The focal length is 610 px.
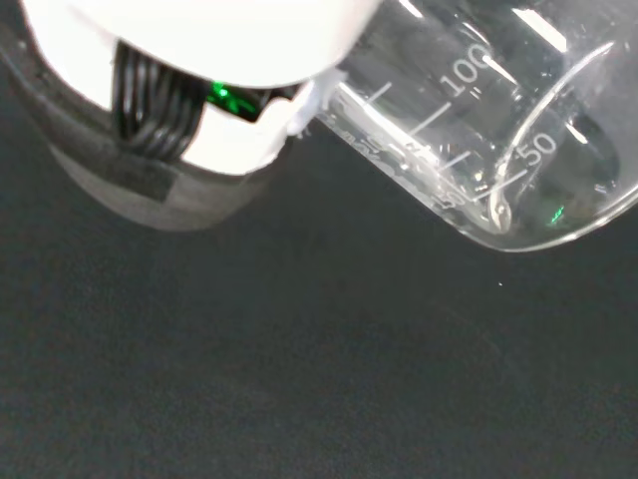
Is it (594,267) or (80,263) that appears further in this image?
(594,267)

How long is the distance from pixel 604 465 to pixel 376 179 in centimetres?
15.7

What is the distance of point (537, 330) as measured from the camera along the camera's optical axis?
10.48 inches

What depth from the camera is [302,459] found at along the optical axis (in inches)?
9.38

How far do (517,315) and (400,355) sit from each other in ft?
0.18

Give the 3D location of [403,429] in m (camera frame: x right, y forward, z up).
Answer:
(0.033, 0.248, -0.077)

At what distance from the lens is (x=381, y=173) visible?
262 millimetres

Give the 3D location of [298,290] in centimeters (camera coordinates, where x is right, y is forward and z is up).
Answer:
(-0.9, 24.8, -2.1)

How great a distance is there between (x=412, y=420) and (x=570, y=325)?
83mm

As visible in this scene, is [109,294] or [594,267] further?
[594,267]

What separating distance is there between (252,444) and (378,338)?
0.212 feet

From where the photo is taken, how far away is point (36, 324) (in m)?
0.23

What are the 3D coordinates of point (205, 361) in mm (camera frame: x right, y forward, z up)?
(-45, 237, -47)

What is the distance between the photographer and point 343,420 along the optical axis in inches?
9.59

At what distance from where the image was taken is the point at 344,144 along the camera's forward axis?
0.26 m

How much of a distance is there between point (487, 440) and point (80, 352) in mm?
166

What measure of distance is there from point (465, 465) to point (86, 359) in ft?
0.51

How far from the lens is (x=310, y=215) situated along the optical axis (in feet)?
0.83

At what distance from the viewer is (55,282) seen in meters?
0.23

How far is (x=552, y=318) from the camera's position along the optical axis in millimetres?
268
